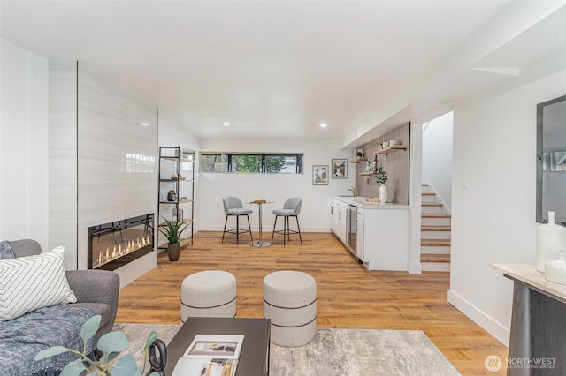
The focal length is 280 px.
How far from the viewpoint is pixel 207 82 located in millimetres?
3006

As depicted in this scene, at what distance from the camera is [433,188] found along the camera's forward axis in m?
5.25

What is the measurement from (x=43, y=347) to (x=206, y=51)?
7.32 ft

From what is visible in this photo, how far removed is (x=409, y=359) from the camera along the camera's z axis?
194 centimetres

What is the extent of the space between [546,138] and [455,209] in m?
1.22

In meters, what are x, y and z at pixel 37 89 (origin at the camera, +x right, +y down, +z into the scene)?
(-2.18, -0.87, 2.45)

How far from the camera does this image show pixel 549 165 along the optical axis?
5.69 ft

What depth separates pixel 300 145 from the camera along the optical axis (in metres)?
6.93

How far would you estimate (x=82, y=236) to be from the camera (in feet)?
8.61

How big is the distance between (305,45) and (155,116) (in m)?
2.75

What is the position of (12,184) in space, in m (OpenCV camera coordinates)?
(-2.19, -0.03, 2.24)

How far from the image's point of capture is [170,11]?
1.78 m

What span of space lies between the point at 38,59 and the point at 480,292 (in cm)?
442

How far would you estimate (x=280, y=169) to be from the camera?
704 centimetres

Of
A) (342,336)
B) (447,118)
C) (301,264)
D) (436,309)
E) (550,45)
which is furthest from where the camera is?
(447,118)

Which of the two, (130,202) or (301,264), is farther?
(301,264)

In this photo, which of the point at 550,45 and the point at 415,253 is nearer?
the point at 550,45

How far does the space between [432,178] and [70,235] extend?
18.5 feet

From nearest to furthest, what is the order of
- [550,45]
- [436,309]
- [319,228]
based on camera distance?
1. [550,45]
2. [436,309]
3. [319,228]

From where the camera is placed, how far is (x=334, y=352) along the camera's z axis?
2012mm

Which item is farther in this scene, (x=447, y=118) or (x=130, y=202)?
(x=447, y=118)

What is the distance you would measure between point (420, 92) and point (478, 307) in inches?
81.1

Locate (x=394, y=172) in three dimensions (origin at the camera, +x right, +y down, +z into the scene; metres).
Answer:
(1.81, -0.25, 4.46)
